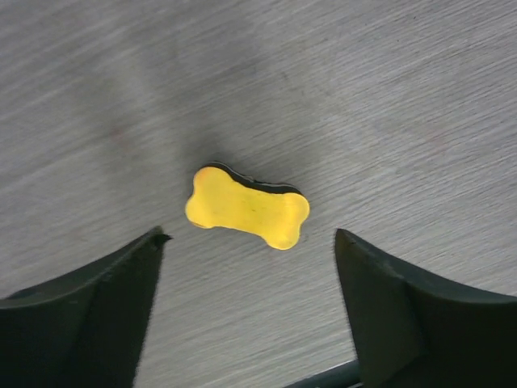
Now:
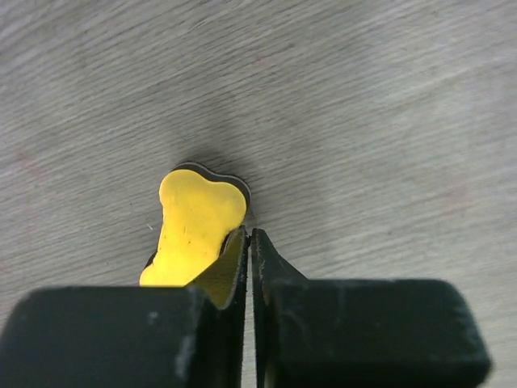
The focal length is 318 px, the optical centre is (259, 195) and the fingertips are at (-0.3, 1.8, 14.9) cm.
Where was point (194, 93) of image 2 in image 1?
[258, 74]
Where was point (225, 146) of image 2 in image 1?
[271, 116]
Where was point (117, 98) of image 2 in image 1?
[199, 79]
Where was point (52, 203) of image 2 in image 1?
[135, 170]
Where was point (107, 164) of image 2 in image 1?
[186, 133]
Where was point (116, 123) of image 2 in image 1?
[196, 99]
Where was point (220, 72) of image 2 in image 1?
[278, 58]
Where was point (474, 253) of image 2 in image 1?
[454, 182]
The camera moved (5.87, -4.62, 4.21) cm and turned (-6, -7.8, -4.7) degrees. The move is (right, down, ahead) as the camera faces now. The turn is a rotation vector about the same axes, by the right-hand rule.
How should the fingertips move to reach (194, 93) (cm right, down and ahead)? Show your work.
In image 1: (258, 74)
Lens distortion: small
Without the rotation = (258, 74) rotated by (6, 7.8, 4.7) degrees = (315, 35)
Parallax in x = 315 - 194 = 121 px
Pixels from centre = 315 - 259 = 56 px
Depth = (focal length · move right - pixels from centre · move ahead) / parallax = (318 · 5.87 - 56 · 4.21) / 121 = (1866.66 - 235.76) / 121 = 1630.9 / 121 = 13.5 cm
Right of the camera = (x - centre x) · depth / focal length = (194 - 259) · 13.5 / 318 = -2.8 cm
Down from the camera = (y - centre y) · depth / focal length = (93 - 195) · 13.5 / 318 = -4.3 cm
From the fingertips = (right, down, depth) - fingertips = (-2.8, -4.3, 13.5) - (-0.3, 1.8, 14.9) = (-2.5, -6.1, -1.4) cm
Between the fingers? no
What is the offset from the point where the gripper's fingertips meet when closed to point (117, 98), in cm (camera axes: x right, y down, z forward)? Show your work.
In image 1: (199, 79)
Lens distortion: small
Without the rotation = (199, 79) rotated by (6, 7.8, 4.7) degrees = (253, 39)
Parallax in x = 253 - 117 = 136 px
Pixels from centre = 253 - 259 = -6 px
Depth = (focal length · move right - pixels from centre · move ahead) / parallax = (318 · 5.87 - (-6) · 4.21) / 136 = (1866.66 - (-25.26)) / 136 = 1891.92 / 136 = 13.9 cm
Right of the camera = (x - centre x) · depth / focal length = (117 - 259) · 13.9 / 318 = -6.2 cm
Down from the camera = (y - centre y) · depth / focal length = (98 - 195) · 13.9 / 318 = -4.2 cm
From the fingertips = (right, down, depth) - fingertips = (-6.2, -4.2, 13.9) - (-0.3, 1.8, 14.9) = (-5.9, -6.0, -1.0) cm
Between the fingers? no
